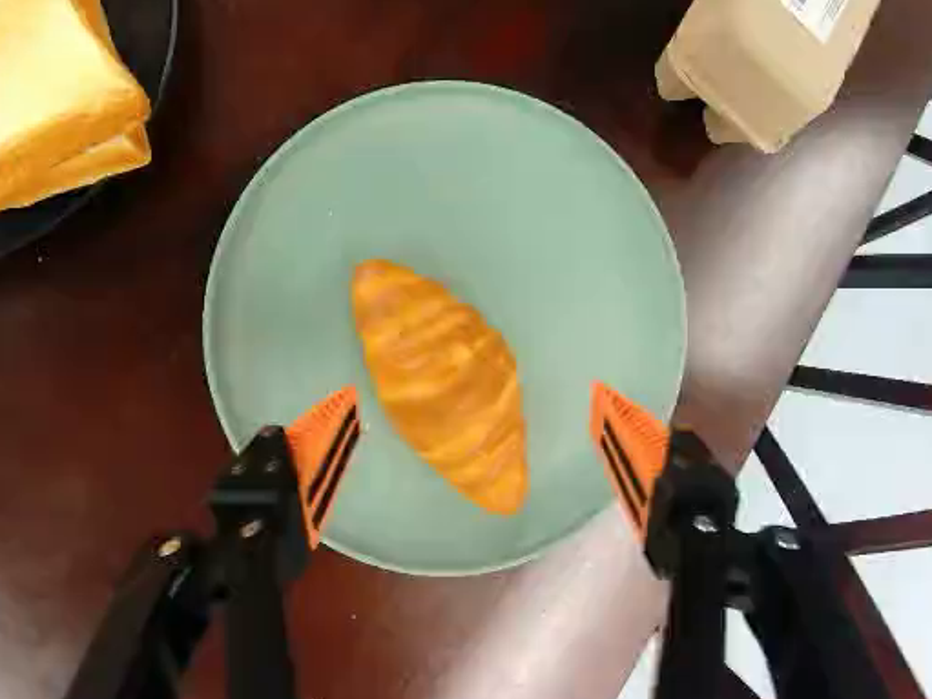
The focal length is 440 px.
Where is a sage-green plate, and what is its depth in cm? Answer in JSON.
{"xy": [287, 243], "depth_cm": 21.1}
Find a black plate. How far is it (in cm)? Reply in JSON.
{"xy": [161, 17], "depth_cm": 20.0}
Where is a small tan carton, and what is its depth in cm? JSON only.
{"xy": [779, 24], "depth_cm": 22.6}
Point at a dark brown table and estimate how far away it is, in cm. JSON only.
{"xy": [41, 400], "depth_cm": 19.3}
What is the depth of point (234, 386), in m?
0.200
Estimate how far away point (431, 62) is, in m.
0.246
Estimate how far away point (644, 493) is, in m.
0.139
